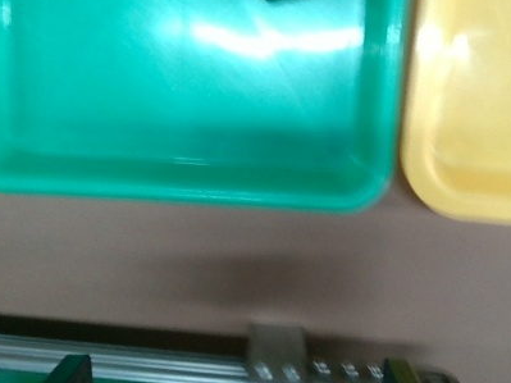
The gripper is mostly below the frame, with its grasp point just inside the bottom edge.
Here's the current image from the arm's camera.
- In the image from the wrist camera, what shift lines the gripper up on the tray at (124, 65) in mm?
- 77 mm left, 118 mm up
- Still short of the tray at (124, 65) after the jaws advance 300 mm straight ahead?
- No
